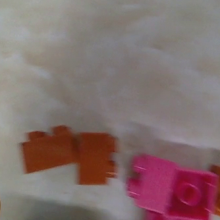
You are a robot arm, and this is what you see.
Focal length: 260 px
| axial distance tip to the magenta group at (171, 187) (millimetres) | 51 |
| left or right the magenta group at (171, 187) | right |
